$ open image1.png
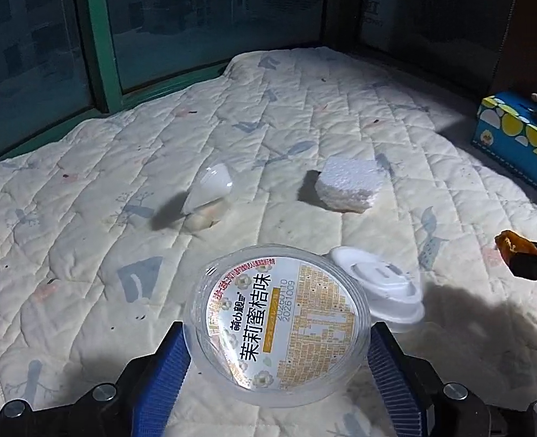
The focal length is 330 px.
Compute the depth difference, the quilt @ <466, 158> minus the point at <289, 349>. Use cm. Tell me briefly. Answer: That's about 31.4 cm.
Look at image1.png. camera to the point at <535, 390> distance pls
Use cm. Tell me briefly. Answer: It's roughly 18.0 cm from the lens.
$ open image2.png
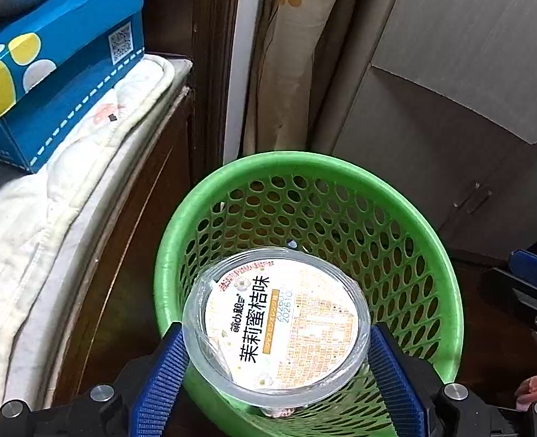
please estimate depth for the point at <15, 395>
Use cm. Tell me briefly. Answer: About 11.5 cm.
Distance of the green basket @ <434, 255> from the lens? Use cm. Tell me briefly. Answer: Around 29.8 cm.
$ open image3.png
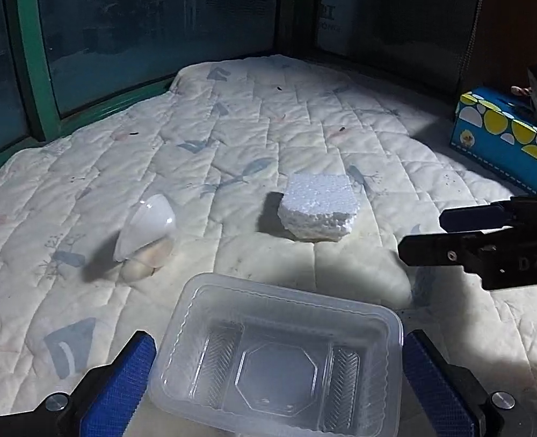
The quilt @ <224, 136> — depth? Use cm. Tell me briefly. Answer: I'd say 41.9 cm.
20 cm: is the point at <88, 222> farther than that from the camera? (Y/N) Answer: Y
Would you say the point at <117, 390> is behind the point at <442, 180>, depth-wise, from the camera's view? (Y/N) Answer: N
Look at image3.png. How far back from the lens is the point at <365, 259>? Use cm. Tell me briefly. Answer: Close to 26.2 cm.
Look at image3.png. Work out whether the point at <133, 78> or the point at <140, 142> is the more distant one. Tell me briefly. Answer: The point at <133, 78> is farther.
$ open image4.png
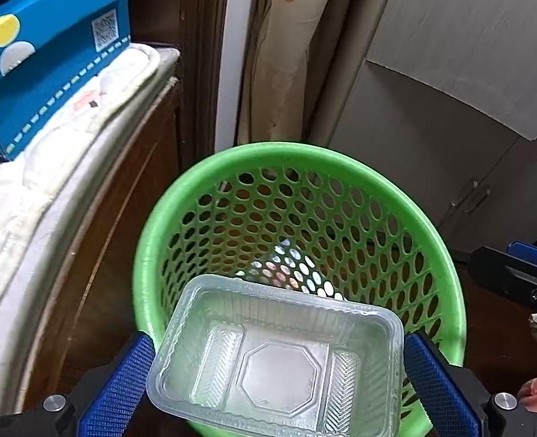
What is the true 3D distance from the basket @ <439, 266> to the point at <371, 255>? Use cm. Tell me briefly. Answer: I get 9.4 cm.
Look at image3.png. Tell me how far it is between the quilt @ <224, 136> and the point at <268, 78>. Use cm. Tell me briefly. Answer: They're about 24.6 cm apart.
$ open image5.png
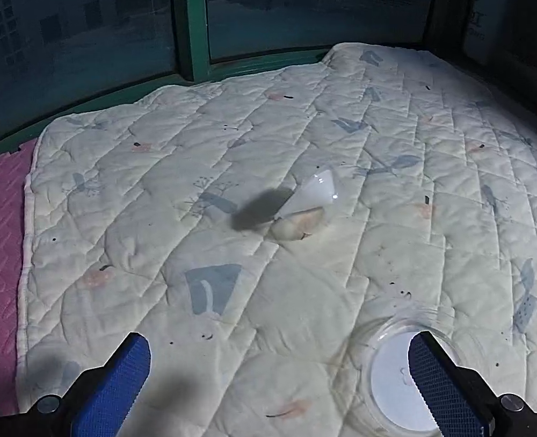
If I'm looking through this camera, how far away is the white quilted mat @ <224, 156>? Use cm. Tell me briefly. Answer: Depth: 35.7 cm.
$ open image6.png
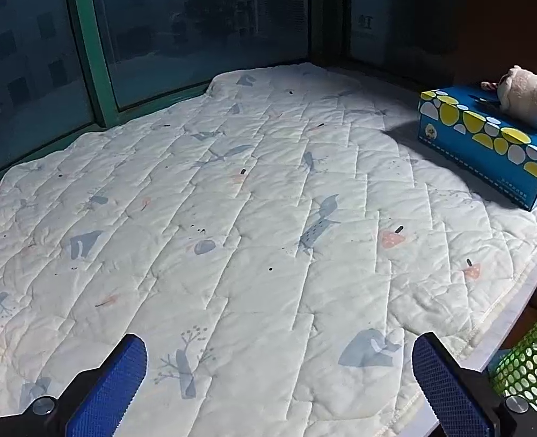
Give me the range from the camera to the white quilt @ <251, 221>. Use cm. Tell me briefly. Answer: About 36.3 cm.
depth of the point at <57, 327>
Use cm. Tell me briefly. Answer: Looks like 26.6 cm.
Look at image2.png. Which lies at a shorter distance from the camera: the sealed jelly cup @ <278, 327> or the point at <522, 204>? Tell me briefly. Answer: The sealed jelly cup @ <278, 327>, I think.
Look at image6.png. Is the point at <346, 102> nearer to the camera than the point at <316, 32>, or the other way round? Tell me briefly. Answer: Going with the point at <346, 102>.
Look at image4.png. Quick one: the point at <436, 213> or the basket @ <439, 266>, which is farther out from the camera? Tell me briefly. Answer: The farther one is the point at <436, 213>.
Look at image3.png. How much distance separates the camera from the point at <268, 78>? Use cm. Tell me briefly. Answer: The point at <268, 78> sits about 59.5 cm away.
